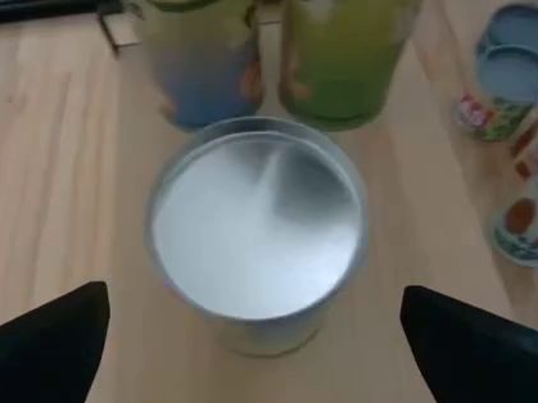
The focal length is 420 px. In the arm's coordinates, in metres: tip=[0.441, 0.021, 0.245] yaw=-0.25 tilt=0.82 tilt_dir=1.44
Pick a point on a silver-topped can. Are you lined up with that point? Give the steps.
Silver-topped can: at (511, 81)
Going straight down, the gripper lands at: (268, 323)
Error right in the image ≈ 0.213 m
Error up in the image ≈ 0.246 m
Image right, in the arm's axes = (cos(yaw), sin(yaw)) = (cos(-0.25), sin(-0.25)) = (0.969, -0.247)
Image up, in the arm's axes = (-sin(yaw), cos(yaw)) = (0.247, 0.969)
Move = error right × image right + error up × image up = 0.213 × (0.969, -0.247) + 0.246 × (0.247, 0.969) = (0.267, 0.186) m
Target = tip + move = (0.441, 0.021) + (0.267, 0.186) = (0.708, 0.207) m
Length of the move = √(0.267² + 0.186²) = 0.325 m
Lined up (within 0.02 m)? 0.325 ≥ 0.02, so no
